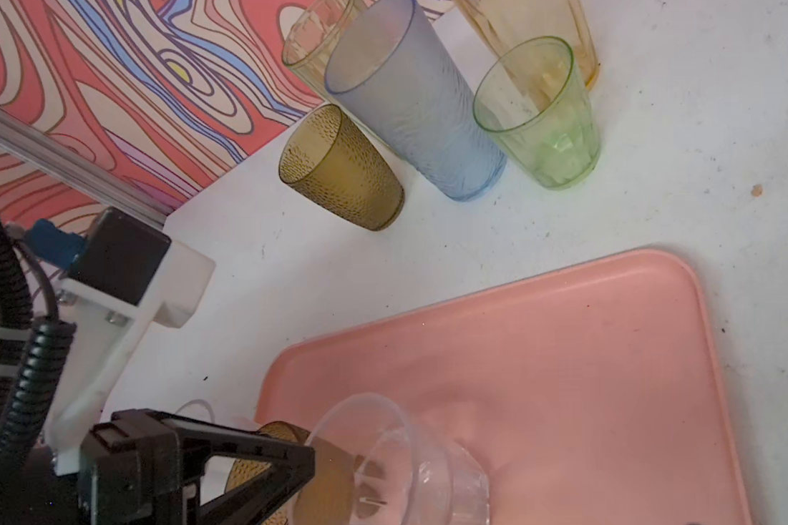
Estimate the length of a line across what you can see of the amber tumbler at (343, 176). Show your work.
Real size ≈ 11.7 cm
Opposite edges: (295, 128), (390, 223)
Size in the image = sqrt((390 - 295)^2 + (223 - 128)^2) = 134 px
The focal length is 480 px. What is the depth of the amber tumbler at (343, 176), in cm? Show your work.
Depth = focal length * real size / size in the image = 480 * 11.7 / 134 = 41.9 cm
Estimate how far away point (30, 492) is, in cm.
17.1
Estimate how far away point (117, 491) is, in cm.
16.7
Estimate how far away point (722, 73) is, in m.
0.325
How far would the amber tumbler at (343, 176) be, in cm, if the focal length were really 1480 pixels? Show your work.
Depth = focal length * real size / size in the image = 1480 * 11.7 / 134 = 129.2 cm
